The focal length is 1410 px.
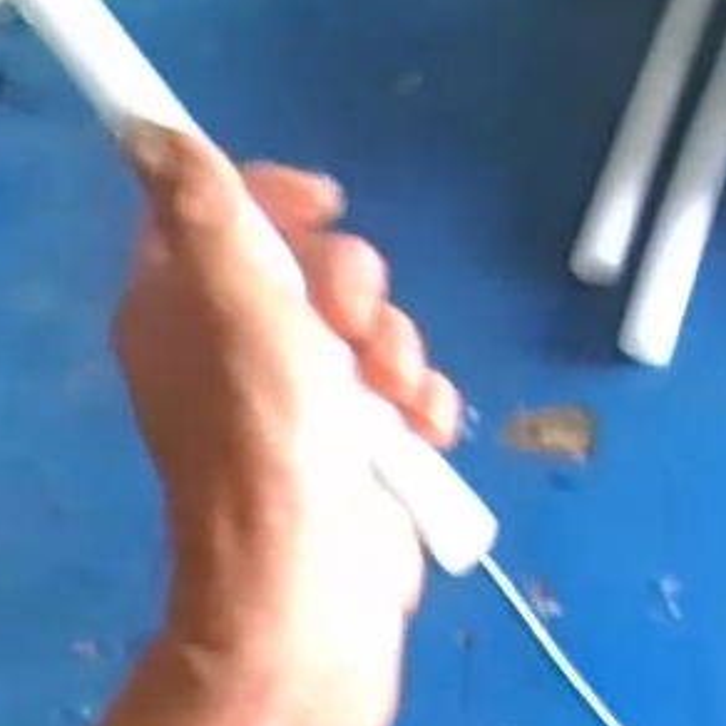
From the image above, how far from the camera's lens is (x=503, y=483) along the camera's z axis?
437 millimetres

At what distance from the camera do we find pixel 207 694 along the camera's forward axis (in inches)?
10.40

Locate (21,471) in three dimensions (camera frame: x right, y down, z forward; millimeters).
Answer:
(-105, 33, 448)

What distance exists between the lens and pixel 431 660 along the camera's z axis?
403 mm

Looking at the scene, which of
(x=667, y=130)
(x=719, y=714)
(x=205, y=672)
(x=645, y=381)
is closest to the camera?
(x=205, y=672)

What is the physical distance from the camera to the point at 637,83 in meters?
0.516

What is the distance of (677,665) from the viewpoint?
40.3cm

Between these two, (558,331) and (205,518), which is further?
(558,331)

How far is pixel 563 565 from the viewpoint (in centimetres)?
42.1

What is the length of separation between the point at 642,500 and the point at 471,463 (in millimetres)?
54

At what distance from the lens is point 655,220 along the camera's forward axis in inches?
18.78

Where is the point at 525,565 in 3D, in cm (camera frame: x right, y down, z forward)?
(4.9, 6.0, 42.1)

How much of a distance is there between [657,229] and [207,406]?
0.805 feet

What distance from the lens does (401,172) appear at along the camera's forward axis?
1.650ft

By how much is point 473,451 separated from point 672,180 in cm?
12.6

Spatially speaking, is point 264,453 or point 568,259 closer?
point 264,453

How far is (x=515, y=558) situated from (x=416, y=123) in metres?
0.177

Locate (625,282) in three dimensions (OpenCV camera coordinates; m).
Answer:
(0.088, -0.027, 0.468)

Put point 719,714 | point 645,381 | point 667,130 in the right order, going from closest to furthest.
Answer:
point 719,714
point 645,381
point 667,130

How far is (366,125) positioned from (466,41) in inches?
2.24

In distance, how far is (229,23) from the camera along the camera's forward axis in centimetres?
53.5

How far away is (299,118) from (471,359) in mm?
120

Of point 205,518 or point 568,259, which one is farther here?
point 568,259
